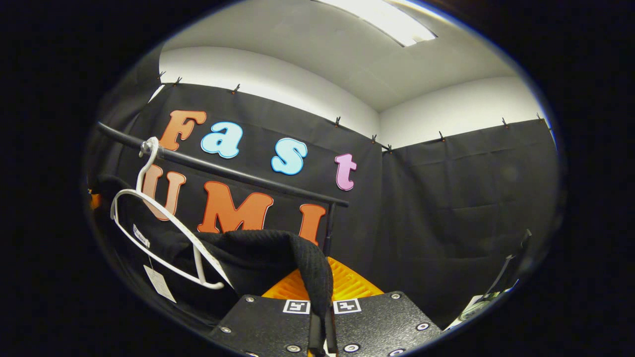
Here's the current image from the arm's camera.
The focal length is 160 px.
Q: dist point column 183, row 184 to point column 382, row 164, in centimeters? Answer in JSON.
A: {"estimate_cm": 151.8}
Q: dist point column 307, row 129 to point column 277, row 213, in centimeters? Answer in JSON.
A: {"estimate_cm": 68.6}
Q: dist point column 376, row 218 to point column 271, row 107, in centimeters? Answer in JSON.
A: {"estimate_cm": 124.1}
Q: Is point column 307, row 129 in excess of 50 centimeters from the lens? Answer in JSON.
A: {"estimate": true}
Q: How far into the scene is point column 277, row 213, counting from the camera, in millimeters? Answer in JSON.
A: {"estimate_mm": 884}
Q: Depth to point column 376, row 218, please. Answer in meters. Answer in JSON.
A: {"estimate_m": 1.183}
